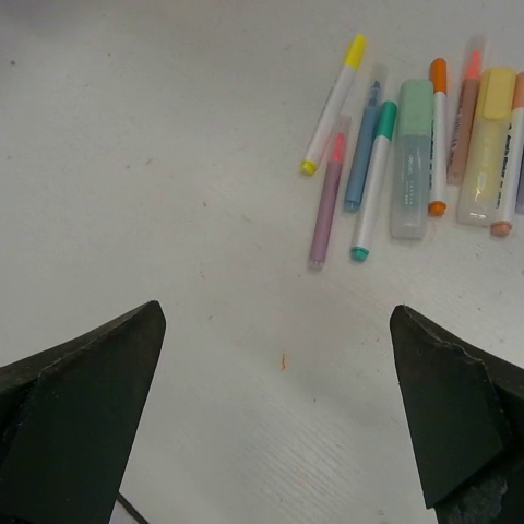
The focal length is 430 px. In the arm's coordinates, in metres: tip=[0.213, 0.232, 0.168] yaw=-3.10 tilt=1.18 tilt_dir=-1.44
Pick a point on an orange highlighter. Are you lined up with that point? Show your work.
Orange highlighter: at (476, 44)
Spot straight below the gripper: (328, 355)
Gap right in the picture ≈ 0.118 m
Gap up in the picture ≈ 0.232 m
Picture right, in the arm's axes = (cos(yaw), sin(yaw)) = (cos(-3.10), sin(-3.10)) = (-0.999, -0.042)
Picture up, in the arm's axes = (-sin(yaw), cos(yaw)) = (0.042, -0.999)
Move = gap right · picture right + gap up · picture up = 0.118 · (-0.999, -0.042) + 0.232 · (0.042, -0.999) = (-0.108, -0.237) m
New position = tip + move = (0.213, 0.232) + (-0.108, -0.237) = (0.105, -0.005) m
Length of the move = √((-0.108)² + (-0.237)²) = 0.260 m
Lined up (within 0.02 m)? 0.260 ≥ 0.02, so no
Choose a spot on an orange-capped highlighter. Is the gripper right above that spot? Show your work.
Orange-capped highlighter: at (438, 70)
Spot straight below the gripper: (328, 355)
Gap right in the picture ≈ 0.087 m
Gap up in the picture ≈ 0.207 m
Picture right, in the arm's axes = (cos(yaw), sin(yaw)) = (cos(-3.10), sin(-3.10)) = (-0.999, -0.042)
Picture up, in the arm's axes = (-sin(yaw), cos(yaw)) = (0.042, -0.999)
Move = gap right · picture right + gap up · picture up = 0.087 · (-0.999, -0.042) + 0.207 · (0.042, -0.999) = (-0.078, -0.210) m
New position = tip + move = (0.213, 0.232) + (-0.078, -0.210) = (0.135, 0.022) m
Length of the move = √((-0.078)² + (-0.210)²) = 0.224 m
Lined up (within 0.02 m)? 0.224 ≥ 0.02, so no
